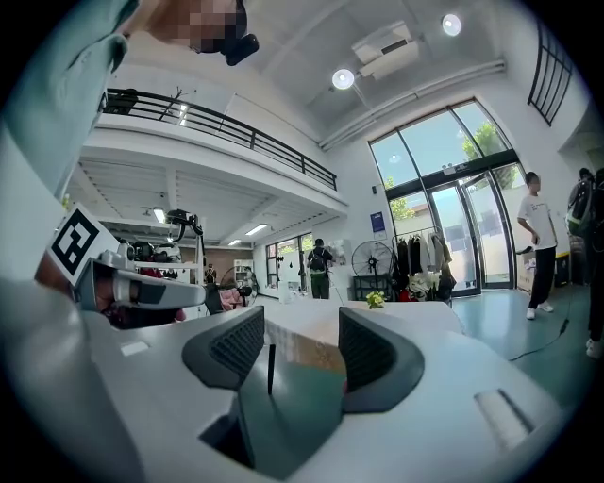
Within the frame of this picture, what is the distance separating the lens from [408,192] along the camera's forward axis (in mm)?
2771

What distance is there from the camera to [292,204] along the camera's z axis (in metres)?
3.409

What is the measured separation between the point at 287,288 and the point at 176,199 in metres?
4.303

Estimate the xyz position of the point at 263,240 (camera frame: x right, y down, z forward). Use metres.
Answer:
(-1.779, 0.053, 6.438)

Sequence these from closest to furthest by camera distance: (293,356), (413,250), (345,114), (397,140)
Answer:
(293,356)
(413,250)
(397,140)
(345,114)

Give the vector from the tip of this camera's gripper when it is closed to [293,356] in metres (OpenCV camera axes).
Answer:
(-0.042, 0.577, 0.527)

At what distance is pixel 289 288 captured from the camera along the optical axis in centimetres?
518.6

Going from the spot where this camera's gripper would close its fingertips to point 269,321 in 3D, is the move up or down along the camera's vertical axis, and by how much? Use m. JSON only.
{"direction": "down", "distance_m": 0.486}

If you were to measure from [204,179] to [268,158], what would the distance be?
3.861 feet

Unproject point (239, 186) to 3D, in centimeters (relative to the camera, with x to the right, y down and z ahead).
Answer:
(-116.8, -98.0, 242.1)

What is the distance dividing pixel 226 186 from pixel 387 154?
3999 mm

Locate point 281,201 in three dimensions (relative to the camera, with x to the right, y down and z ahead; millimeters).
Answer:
(-476, -876, 3219)

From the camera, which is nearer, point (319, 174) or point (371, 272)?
point (371, 272)

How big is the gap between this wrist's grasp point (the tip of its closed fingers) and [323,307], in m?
1.129

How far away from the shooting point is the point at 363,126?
3110 millimetres

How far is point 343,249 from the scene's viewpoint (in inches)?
131.97

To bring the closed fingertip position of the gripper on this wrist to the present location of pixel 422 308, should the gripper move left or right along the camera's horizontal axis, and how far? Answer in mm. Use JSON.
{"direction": "right", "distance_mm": 761}

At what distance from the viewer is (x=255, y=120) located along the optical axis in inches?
101.40

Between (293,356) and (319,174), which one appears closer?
(293,356)

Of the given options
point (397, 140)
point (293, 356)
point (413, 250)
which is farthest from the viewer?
point (397, 140)

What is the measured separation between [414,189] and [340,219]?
6.664 ft

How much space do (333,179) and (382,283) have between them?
3082mm

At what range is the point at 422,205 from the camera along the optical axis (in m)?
2.572

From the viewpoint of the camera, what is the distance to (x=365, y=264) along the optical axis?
10.298 ft

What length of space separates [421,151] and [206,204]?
531.6 centimetres

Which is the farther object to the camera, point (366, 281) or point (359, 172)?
point (359, 172)

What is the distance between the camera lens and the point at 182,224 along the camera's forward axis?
49.79 inches
